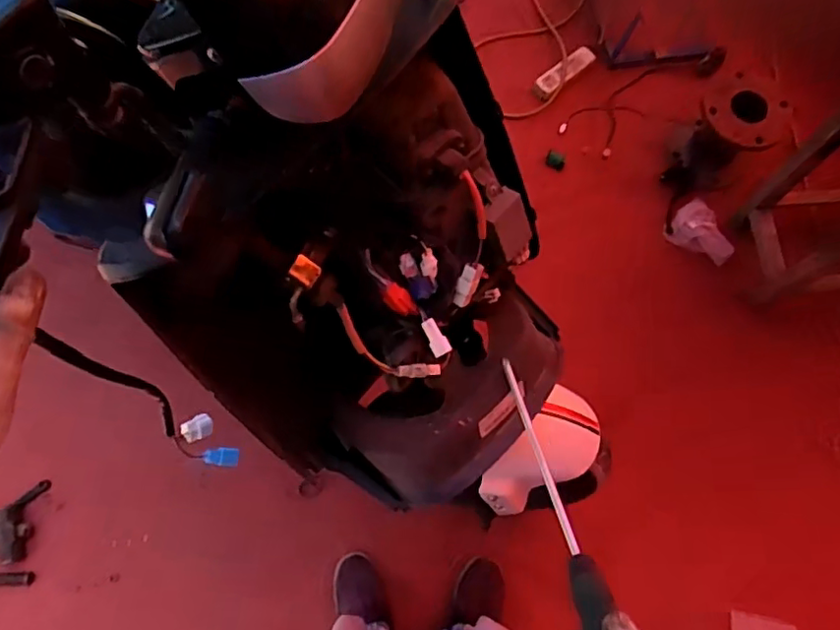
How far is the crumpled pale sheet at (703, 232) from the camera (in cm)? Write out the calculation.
Edge pixels: (675, 215), (734, 251)
Actual span ≈ 16.9 cm
Span in pixels = √((734 − 675)² + (251 − 215)²) = 69 px
Focal length ≈ 600 px
Depth = focal length × actual span ÷ span in pixels = 600 × 16.9 ÷ 69 = 147.0 cm
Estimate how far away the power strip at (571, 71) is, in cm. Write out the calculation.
Edge pixels: (534, 94), (590, 50)
Actual span ≈ 19.1 cm
Span in pixels = √((590 − 534)² + (94 − 50)²) = 71 px
Depth = focal length × actual span ÷ span in pixels = 600 × 19.1 ÷ 71 = 161.4 cm
